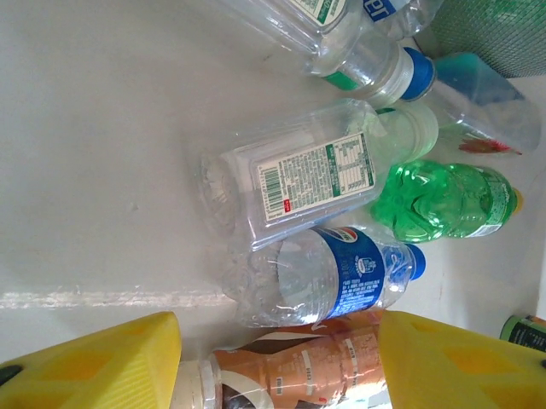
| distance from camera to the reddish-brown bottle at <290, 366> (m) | 0.200 |
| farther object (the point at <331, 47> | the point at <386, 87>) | point at <386, 87> |
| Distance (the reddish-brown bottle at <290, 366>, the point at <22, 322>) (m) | 0.144 |
